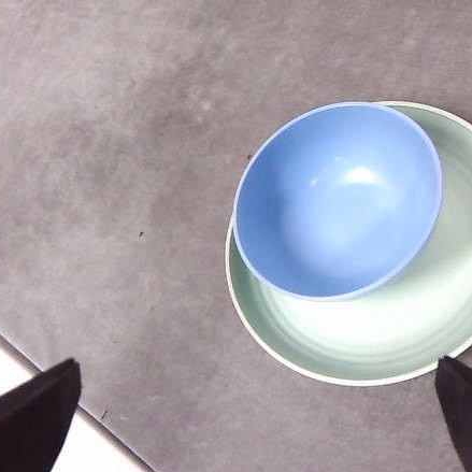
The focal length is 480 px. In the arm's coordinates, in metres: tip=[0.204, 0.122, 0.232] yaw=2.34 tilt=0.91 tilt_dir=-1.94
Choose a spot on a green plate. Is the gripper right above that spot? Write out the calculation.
Green plate: at (389, 335)
Spot straight below the gripper: (421, 435)
Gap right in the image ≈ -0.010 m
Gap up in the image ≈ 0.060 m
Image right, in the arm's axes = (cos(yaw), sin(yaw)) = (cos(2.34), sin(2.34)) = (-0.696, 0.718)
Image up, in the arm's axes = (-sin(yaw), cos(yaw)) = (-0.718, -0.696)
Move = gap right × image right + gap up × image up = -0.010 × (-0.696, 0.718) + 0.060 × (-0.718, -0.696) = (-0.036, -0.049) m
Target = tip + move = (0.204, 0.122) + (-0.036, -0.049) = (0.168, 0.073) m
Distance to move = √((-0.036)² + (-0.049)²) = 0.061 m
Lined up (within 0.02 m)? 0.061 ≥ 0.02, so no
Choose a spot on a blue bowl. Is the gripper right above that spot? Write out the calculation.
Blue bowl: at (337, 209)
Spot straight below the gripper: (421, 435)
Gap right in the image ≈ -0.037 m
Gap up in the image ≈ 0.157 m
Image right, in the arm's axes = (cos(yaw), sin(yaw)) = (cos(2.34), sin(2.34)) = (-0.696, 0.718)
Image up, in the arm's axes = (-sin(yaw), cos(yaw)) = (-0.718, -0.696)
Move = gap right × image right + gap up × image up = -0.037 × (-0.696, 0.718) + 0.157 × (-0.718, -0.696) = (-0.087, -0.136) m
Target = tip + move = (0.204, 0.122) + (-0.087, -0.136) = (0.117, -0.014) m
Distance to move = √((-0.087)² + (-0.136)²) = 0.161 m
Lined up (within 0.02 m)? 0.161 ≥ 0.02, so no
